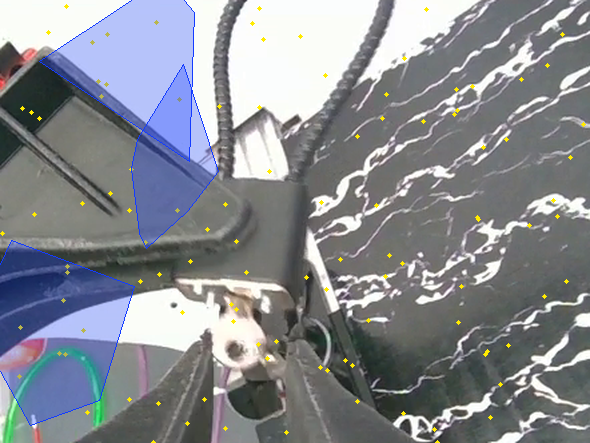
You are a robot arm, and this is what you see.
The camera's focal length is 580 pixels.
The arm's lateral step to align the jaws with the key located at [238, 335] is 3 mm left.
